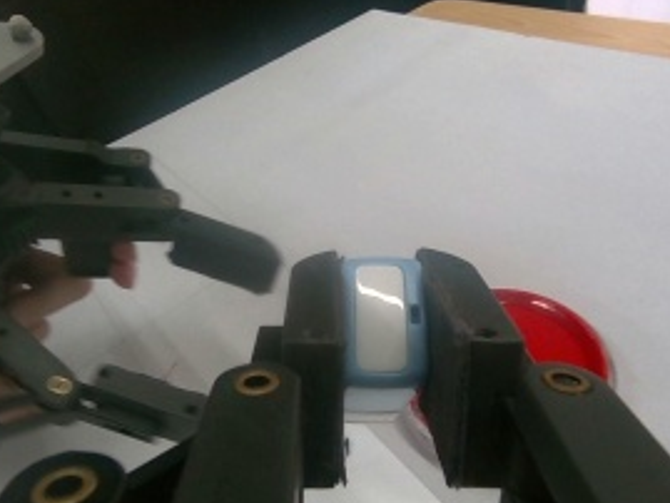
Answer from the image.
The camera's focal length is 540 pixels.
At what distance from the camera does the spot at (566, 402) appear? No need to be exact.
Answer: 7cm
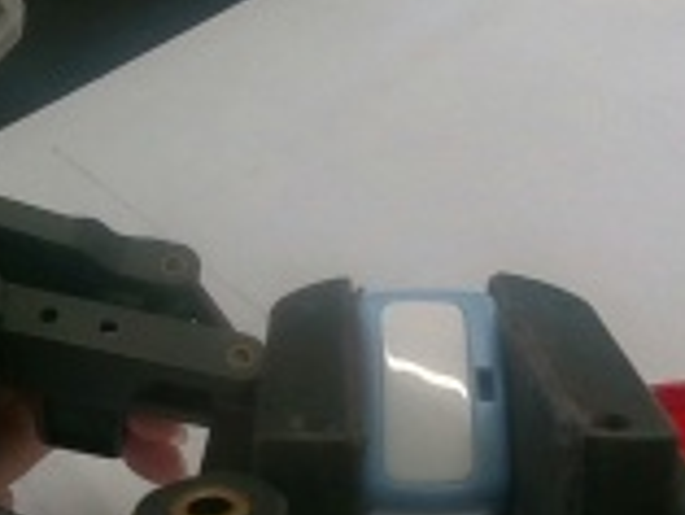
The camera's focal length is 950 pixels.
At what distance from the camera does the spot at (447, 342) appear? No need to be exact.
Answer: 9cm
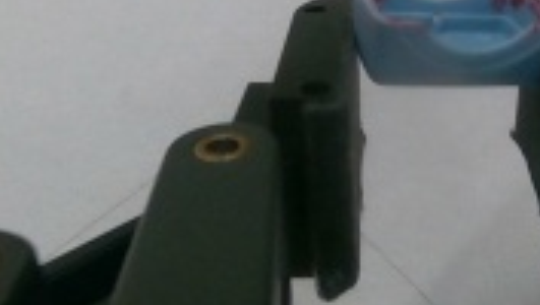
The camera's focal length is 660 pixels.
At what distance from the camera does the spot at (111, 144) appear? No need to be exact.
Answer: 18cm
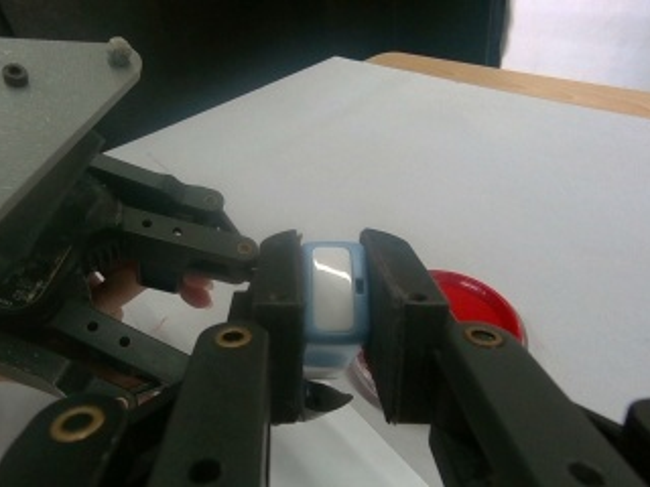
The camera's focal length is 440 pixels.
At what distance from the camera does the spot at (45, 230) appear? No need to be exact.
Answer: 12cm
